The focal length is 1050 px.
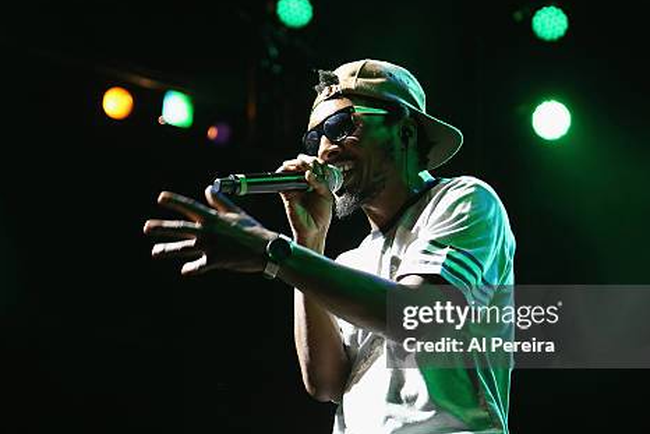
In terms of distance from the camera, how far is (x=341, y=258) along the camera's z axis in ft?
10.4

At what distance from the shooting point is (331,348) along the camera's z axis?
287 cm

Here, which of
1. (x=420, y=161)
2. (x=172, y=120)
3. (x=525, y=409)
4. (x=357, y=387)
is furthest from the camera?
(x=525, y=409)

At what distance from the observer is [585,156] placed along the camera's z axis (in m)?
7.06

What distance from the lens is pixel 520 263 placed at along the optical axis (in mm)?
7600

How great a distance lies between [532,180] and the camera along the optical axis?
23.6 feet

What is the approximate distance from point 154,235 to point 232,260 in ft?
0.69

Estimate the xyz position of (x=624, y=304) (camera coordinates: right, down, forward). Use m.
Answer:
(2.15, 0.63, 7.54)

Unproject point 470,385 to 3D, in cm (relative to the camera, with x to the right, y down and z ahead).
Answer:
(35, 40, 249)

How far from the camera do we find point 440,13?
6820mm

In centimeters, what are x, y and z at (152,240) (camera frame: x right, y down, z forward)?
(-120, 17, 729)

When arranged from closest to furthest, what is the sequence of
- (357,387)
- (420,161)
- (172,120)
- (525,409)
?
1. (357,387)
2. (420,161)
3. (172,120)
4. (525,409)

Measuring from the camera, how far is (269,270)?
7.70ft

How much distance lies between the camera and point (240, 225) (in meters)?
2.35

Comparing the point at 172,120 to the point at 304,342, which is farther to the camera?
the point at 172,120

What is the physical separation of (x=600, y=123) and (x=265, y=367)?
9.72ft

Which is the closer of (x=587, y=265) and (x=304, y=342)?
(x=304, y=342)

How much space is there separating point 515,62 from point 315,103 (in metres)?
3.96

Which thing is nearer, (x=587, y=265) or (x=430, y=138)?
(x=430, y=138)

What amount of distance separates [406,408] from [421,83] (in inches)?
185

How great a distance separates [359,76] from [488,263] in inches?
30.0

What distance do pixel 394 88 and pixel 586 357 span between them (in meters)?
4.97

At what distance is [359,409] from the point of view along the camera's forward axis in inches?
103
